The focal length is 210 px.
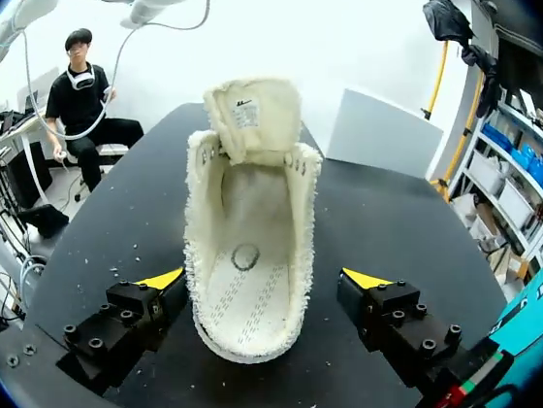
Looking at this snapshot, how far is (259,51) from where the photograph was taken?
1085mm

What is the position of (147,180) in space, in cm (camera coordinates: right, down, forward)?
(-17.1, -3.3, 24.6)

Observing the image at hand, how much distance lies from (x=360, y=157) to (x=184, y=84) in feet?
4.392

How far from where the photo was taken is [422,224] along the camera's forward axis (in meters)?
0.266

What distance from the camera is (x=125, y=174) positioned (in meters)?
0.248

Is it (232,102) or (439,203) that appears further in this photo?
(439,203)

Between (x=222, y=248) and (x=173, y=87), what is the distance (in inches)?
58.15

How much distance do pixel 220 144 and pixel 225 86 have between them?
53 mm

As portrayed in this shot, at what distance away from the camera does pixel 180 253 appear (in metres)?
0.171

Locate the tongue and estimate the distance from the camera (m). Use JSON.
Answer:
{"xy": [254, 117], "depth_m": 0.180}

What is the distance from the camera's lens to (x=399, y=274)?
0.609 feet

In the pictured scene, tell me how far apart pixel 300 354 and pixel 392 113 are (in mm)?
405

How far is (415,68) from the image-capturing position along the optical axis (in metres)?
1.077

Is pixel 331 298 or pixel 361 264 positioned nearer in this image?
pixel 331 298

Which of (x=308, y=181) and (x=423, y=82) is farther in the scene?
(x=423, y=82)

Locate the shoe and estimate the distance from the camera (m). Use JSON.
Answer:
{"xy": [250, 262], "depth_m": 0.163}

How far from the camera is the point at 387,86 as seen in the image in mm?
1234

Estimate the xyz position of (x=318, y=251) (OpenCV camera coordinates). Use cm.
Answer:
(4.8, 4.8, 20.1)

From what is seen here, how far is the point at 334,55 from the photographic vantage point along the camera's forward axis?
3.629 ft
